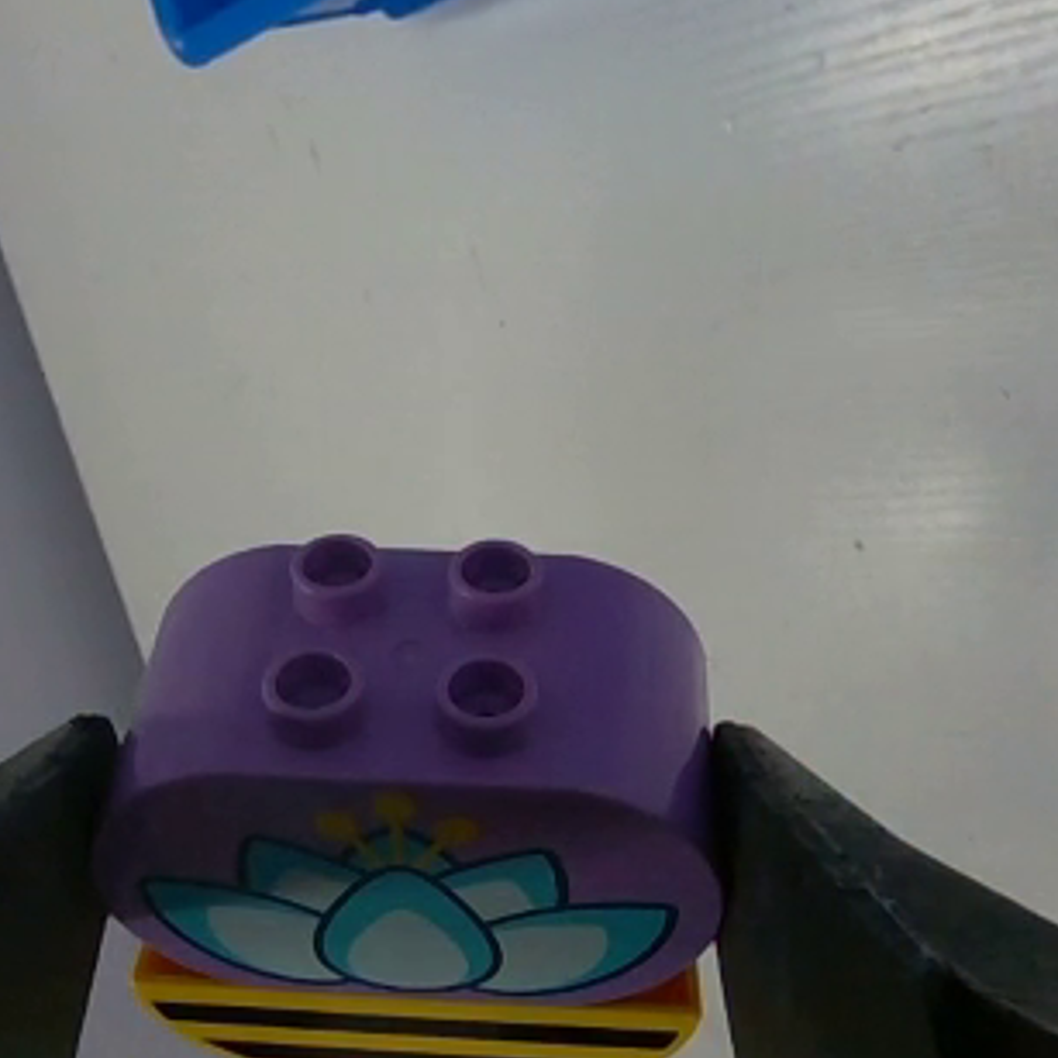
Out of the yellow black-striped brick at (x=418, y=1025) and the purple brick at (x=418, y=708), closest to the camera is the purple brick.
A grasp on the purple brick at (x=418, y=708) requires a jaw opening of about 5.6 cm.
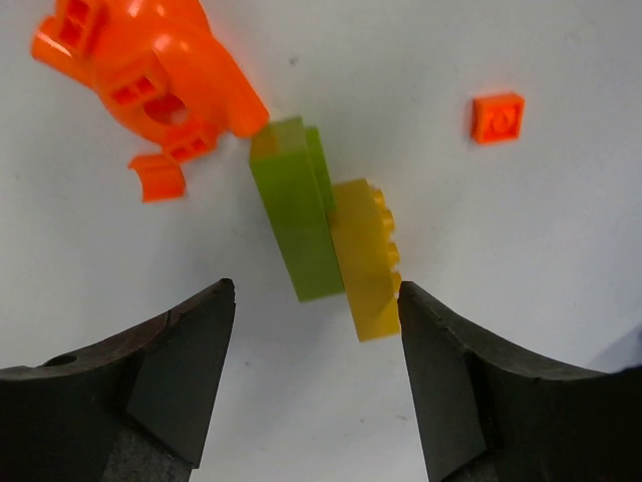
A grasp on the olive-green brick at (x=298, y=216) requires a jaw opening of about 2.4 cm.
